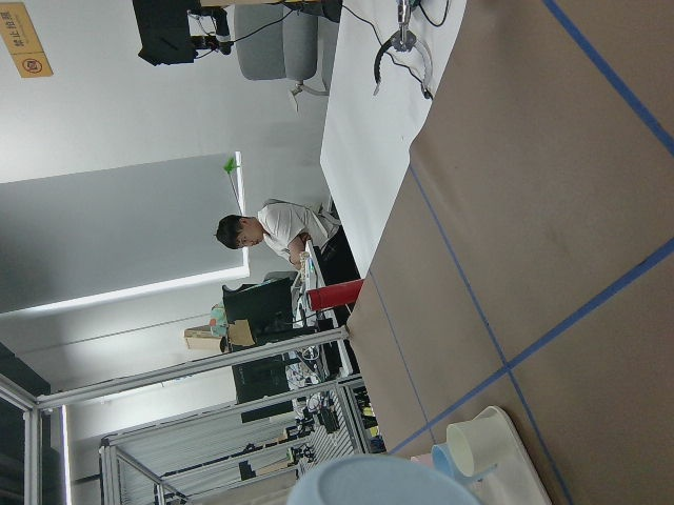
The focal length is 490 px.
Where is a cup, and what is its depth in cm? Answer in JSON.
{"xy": [478, 442], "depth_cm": 69.5}
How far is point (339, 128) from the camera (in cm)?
157.7
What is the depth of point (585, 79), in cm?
47.9
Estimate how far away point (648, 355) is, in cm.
47.0
